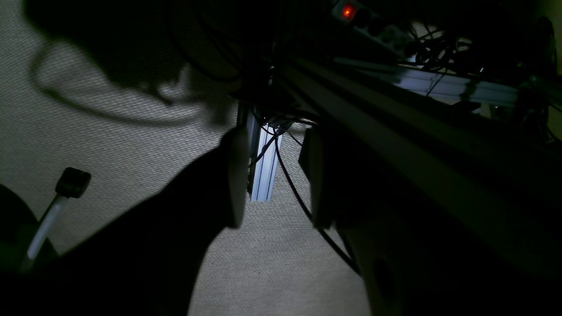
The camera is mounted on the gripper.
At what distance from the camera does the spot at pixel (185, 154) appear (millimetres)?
Around 782 millimetres.
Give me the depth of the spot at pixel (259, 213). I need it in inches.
Around 33.7 inches.
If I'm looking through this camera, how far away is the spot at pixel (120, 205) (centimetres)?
Around 82.6 centimetres.
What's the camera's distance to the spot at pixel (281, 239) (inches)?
Around 36.9 inches.
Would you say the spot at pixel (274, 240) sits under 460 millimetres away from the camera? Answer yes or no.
No.
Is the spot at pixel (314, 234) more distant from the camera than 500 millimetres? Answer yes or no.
Yes.
